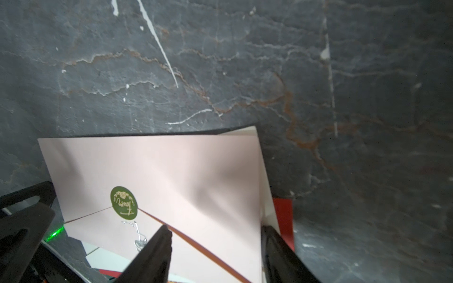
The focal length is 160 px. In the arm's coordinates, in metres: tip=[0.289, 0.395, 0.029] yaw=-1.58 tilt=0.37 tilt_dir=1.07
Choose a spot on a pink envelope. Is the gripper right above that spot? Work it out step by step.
Pink envelope: at (184, 171)
Going straight down, the gripper lands at: (224, 219)
Gap right in the picture ≈ -0.028 m
Gap up in the picture ≈ 0.027 m
Picture right, in the arm's axes = (cos(yaw), sin(yaw)) = (cos(-1.58), sin(-1.58)) = (-0.009, -1.000)
Picture up, in the arm's axes = (-sin(yaw), cos(yaw)) = (1.000, -0.009)
Move = gap right * picture right + gap up * picture up = -0.028 * (-0.009, -1.000) + 0.027 * (1.000, -0.009) = (0.027, 0.028) m
Goal = tip + move = (0.289, 0.395) + (0.027, 0.028) = (0.316, 0.423) m
Distance to move = sqrt(0.027^2 + 0.028^2) = 0.039 m
Lined up (within 0.02 m)? 0.039 >= 0.02, so no
